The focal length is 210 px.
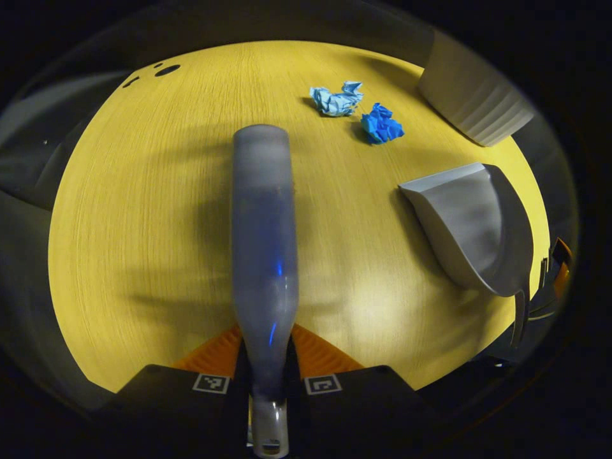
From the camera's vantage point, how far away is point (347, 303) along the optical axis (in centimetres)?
15.0

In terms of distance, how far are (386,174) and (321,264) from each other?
0.384ft

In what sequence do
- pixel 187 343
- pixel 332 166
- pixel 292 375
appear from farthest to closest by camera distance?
pixel 332 166, pixel 187 343, pixel 292 375

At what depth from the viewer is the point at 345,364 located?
83mm

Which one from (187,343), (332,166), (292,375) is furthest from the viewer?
(332,166)

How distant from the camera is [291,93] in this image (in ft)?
0.639

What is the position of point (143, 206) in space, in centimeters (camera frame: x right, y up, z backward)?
(-14.4, 2.5, -14.0)

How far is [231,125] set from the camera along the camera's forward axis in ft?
0.564

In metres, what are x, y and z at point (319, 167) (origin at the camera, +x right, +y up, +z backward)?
(0.014, 0.062, -0.174)

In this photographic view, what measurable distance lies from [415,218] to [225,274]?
0.178 meters

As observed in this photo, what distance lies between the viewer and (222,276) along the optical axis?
13.9cm

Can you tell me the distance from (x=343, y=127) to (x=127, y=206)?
23.7cm

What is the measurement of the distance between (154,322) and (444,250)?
0.256 metres

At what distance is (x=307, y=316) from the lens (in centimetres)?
14.3

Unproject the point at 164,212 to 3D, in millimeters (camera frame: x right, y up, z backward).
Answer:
(-119, 17, -142)

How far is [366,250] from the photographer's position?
162mm

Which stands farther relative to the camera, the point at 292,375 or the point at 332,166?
the point at 332,166

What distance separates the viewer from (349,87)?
0.563 feet

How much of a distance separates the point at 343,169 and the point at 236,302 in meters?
0.150

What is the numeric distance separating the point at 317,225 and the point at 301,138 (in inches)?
3.84

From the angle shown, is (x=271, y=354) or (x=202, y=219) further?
(x=202, y=219)

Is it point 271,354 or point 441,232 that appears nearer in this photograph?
point 271,354

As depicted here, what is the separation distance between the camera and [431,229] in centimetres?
15.7
